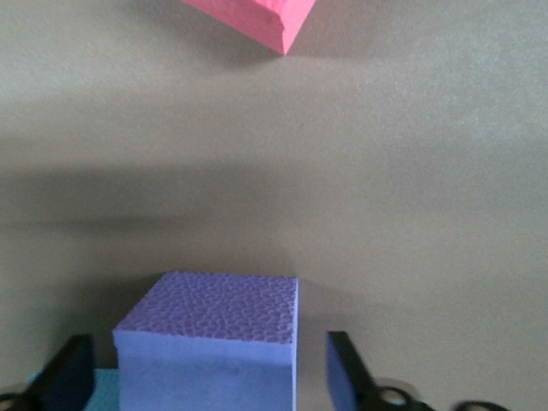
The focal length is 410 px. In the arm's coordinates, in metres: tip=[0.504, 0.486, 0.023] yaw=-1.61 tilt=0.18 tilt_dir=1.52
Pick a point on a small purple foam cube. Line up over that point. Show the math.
Small purple foam cube: at (205, 344)
Where the gripper would land: (210, 341)
Error right in the image ≈ 0.007 m
Error up in the image ≈ 0.017 m
Image right, in the arm's axes = (cos(yaw), sin(yaw)) = (cos(-1.61), sin(-1.61)) = (-0.039, -0.999)
Image up, in the arm's axes = (-sin(yaw), cos(yaw)) = (0.999, -0.039)
Move = error right * image right + error up * image up = 0.007 * (-0.039, -0.999) + 0.017 * (0.999, -0.039) = (0.017, -0.008) m
New position = tip + move = (0.504, 0.486) + (0.017, -0.008) = (0.521, 0.478) m
Distance to move = sqrt(0.017^2 + (-0.008)^2) = 0.019 m
Lined up before the move (within 0.02 m)? 0.019 < 0.02, so yes
